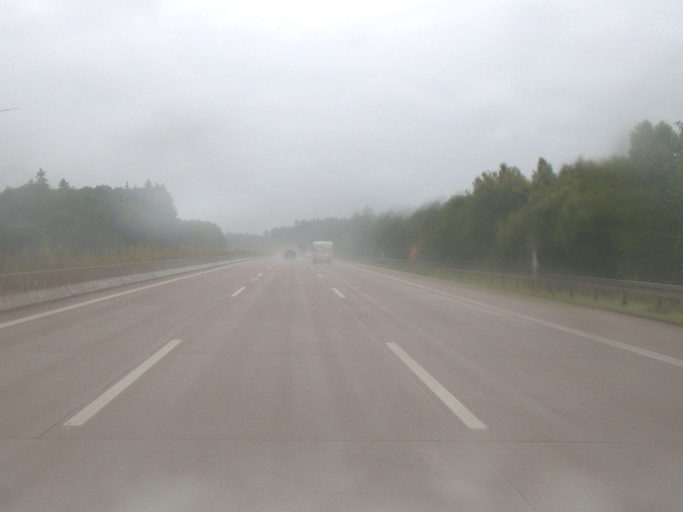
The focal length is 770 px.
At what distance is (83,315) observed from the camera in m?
16.6

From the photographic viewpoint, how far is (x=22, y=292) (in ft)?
60.8

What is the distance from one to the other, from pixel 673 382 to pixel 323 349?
4.84m

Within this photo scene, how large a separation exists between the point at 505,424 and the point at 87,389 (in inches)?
170

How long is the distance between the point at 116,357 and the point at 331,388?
12.6 ft

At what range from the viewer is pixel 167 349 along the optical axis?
11.3 meters

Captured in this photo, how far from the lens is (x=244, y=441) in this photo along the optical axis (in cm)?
609

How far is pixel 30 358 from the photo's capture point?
33.9ft

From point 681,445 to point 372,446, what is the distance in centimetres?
246

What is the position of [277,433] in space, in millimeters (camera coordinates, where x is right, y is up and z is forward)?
(-531, -1404, 6374)

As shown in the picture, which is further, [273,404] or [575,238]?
[575,238]

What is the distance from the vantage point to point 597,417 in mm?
7170

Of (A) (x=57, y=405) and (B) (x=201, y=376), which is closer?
(A) (x=57, y=405)

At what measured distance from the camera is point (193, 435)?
20.4ft

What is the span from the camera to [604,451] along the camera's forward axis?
19.5 feet

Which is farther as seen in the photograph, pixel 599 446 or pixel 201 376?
pixel 201 376

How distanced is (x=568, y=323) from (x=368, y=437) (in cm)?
1060

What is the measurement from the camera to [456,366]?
9974 millimetres

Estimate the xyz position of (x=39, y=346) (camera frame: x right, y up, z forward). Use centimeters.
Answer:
(-461, -132, 1162)

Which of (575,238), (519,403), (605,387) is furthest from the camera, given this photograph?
(575,238)

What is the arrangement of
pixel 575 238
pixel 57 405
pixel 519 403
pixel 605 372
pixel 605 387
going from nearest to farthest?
pixel 57 405
pixel 519 403
pixel 605 387
pixel 605 372
pixel 575 238

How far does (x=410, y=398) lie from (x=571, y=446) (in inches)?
82.0

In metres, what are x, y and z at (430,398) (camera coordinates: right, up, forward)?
(0.90, -1.38, 7.83)
